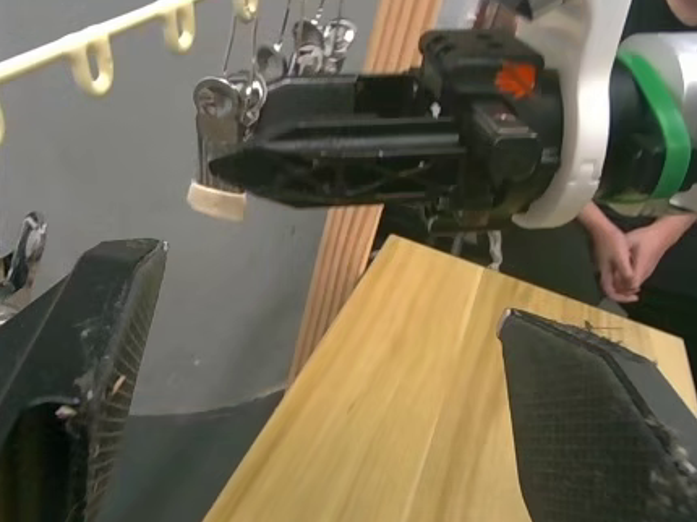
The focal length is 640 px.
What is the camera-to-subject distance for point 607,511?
0.076 metres

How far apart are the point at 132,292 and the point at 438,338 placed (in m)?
0.458

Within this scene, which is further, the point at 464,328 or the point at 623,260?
the point at 623,260

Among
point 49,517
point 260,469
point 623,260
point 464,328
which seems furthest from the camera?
point 623,260

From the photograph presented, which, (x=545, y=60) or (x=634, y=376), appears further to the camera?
(x=545, y=60)

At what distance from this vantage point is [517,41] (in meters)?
0.203

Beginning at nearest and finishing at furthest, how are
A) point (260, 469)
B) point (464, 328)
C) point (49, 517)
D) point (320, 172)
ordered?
point (49, 517) < point (320, 172) < point (260, 469) < point (464, 328)

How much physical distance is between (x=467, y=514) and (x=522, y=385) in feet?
1.005

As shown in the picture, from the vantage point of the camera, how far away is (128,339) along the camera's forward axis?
0.240 ft

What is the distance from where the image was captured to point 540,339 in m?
0.100

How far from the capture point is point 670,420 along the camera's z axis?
7.4cm

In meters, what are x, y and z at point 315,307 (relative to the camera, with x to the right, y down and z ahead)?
(-0.033, 0.044, 0.606)

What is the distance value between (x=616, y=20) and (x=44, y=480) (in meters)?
0.180

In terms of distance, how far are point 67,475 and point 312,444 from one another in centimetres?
35.5

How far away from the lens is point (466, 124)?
0.599 ft

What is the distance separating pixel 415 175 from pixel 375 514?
0.252 meters

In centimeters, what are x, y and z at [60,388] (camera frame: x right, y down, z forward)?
(-2.9, 1.3, 6.2)

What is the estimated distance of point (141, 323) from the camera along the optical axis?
82mm

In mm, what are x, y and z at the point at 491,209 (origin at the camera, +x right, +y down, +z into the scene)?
(42, -15, 194)

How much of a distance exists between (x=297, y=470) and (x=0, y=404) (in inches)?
13.62

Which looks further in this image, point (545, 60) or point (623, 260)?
point (623, 260)

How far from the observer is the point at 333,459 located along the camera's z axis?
39.7cm

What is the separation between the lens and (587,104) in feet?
0.623
